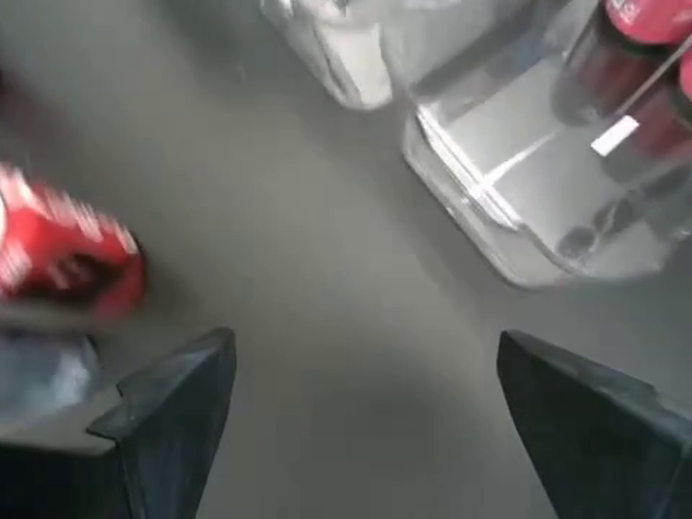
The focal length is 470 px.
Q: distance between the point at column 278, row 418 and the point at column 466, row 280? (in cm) That's roughly 15.1 cm.
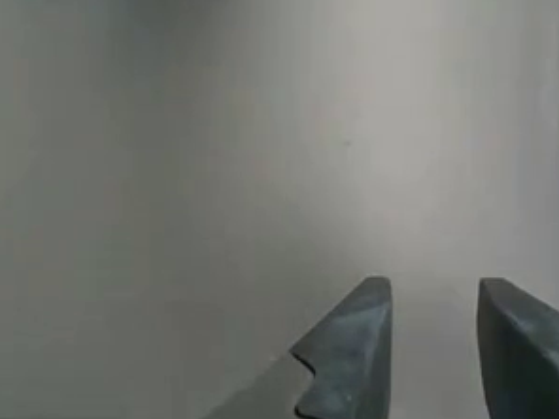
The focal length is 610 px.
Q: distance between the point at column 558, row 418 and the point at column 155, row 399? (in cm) That's roughly 18.6 cm.
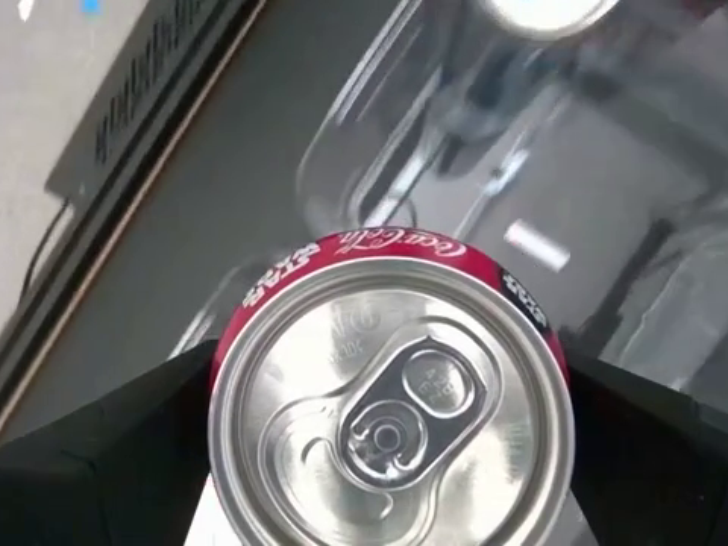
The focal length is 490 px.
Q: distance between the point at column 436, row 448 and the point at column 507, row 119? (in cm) That's roughly 26.3 cm.
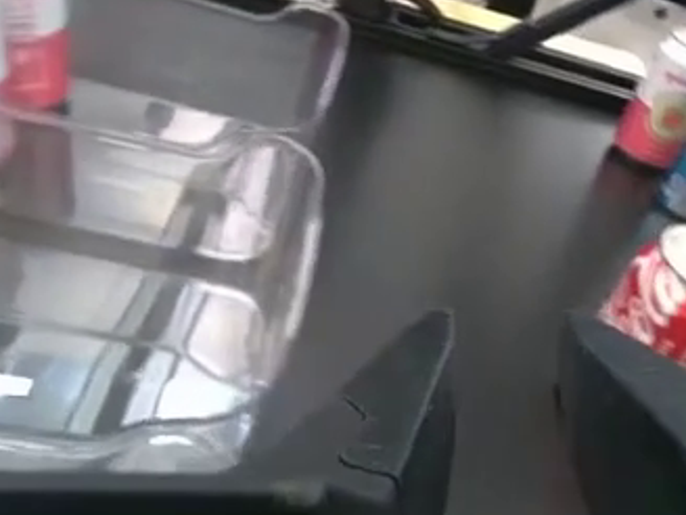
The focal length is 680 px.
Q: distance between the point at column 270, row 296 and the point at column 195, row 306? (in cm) That's roughly 4.0 cm.
